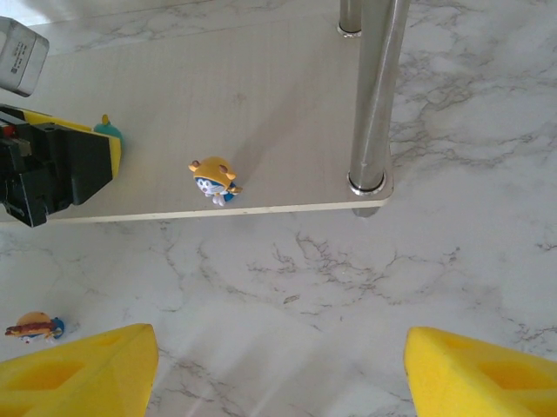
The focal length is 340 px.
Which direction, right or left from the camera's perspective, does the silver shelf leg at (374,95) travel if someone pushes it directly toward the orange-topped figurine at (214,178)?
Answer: left
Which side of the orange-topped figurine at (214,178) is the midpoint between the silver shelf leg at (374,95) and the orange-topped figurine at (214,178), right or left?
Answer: right
